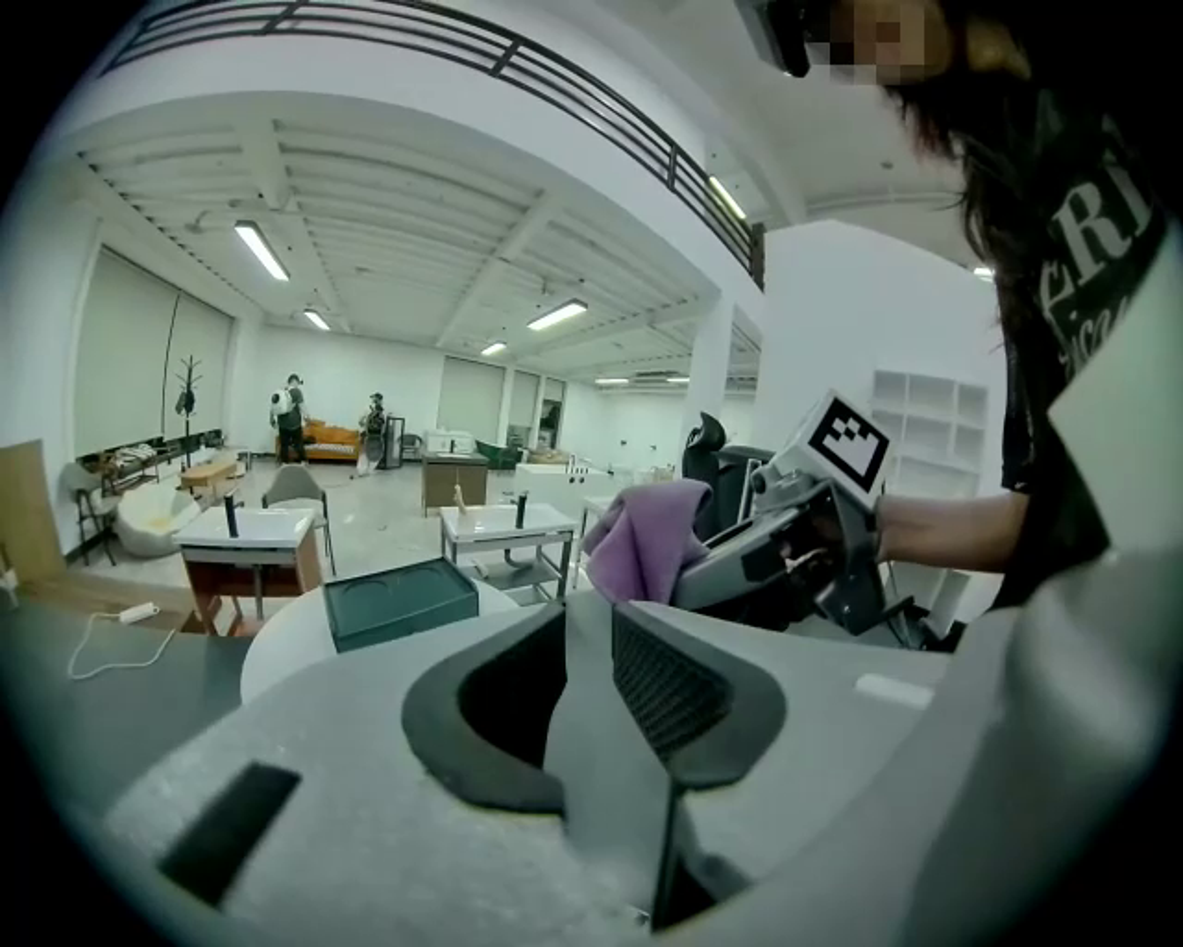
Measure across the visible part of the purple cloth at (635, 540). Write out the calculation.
Real size ≈ 8.3 cm
Opposite edges: (585, 539), (701, 543)
Apparent size = √((701 − 585)² + (543 − 539)²) = 116 px
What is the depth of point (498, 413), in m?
5.273
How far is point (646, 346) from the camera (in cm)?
430.3
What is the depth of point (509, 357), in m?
4.991
